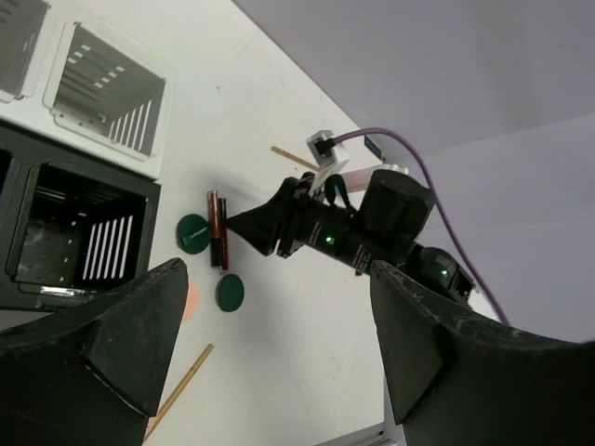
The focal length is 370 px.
**Range to the organizer box at (93, 177) (centimetres)?**
25.5 cm

**Range to point (591, 136) (centimetres)?**
79.7 cm

**Range to point (538, 183) (centimetres)?**
83.4 cm

**Range to point (280, 319) (centimetres)?**
59.6 cm

**Range to point (107, 303) (centimetres)?**
9.6 cm

